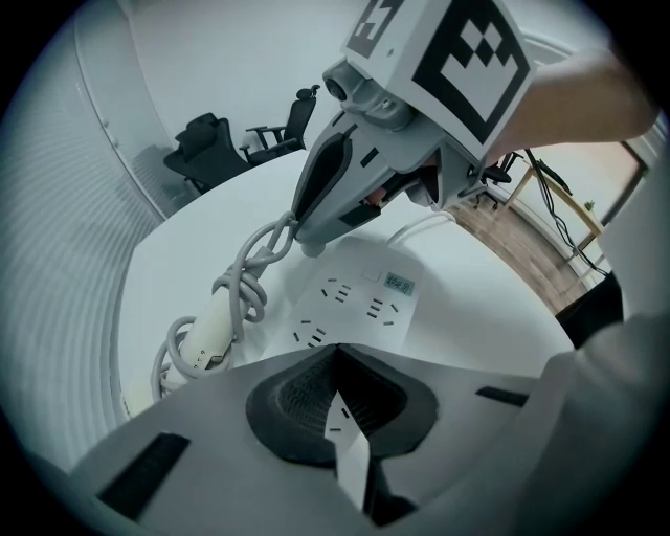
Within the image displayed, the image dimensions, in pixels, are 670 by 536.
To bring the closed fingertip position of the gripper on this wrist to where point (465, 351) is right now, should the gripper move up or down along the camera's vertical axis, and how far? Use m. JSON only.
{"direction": "down", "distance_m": 0.034}

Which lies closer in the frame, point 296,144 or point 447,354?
point 447,354

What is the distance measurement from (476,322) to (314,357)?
7.05 inches

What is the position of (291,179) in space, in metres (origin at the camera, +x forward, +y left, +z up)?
(0.317, 0.095, 0.193)

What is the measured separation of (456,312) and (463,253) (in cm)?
8.9

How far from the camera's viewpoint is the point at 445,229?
20.6cm

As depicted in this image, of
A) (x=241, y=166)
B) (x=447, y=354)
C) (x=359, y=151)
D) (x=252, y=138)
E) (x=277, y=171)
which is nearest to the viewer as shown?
(x=359, y=151)

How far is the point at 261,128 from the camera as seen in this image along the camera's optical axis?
1.302m

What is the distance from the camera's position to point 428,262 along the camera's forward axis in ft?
0.592

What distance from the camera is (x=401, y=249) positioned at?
0.633ft

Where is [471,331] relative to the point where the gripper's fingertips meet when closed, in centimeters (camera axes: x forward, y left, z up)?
(2.2, -14.2, -1.8)

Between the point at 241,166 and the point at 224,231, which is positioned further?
the point at 241,166

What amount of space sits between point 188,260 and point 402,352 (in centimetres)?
33.2

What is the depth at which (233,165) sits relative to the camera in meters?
0.877

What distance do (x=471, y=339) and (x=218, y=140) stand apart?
60.79 inches

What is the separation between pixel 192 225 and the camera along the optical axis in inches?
10.42

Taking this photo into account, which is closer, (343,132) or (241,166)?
(343,132)

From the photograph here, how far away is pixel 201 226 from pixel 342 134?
31.9 centimetres

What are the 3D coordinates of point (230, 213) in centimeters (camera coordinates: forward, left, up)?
(27.0, 20.4, 10.6)

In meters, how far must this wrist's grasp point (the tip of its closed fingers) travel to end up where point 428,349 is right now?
0.091

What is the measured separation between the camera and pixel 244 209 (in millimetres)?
270

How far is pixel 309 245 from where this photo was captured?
0.464ft

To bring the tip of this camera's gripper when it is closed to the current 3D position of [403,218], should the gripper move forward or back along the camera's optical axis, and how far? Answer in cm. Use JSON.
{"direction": "forward", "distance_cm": 11.3}

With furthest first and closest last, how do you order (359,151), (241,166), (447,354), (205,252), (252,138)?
(252,138) > (241,166) > (205,252) > (447,354) > (359,151)

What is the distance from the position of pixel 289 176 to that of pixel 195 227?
23.4 centimetres

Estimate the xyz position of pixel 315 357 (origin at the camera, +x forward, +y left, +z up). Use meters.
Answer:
(0.088, 0.011, -0.056)

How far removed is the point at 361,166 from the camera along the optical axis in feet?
0.277
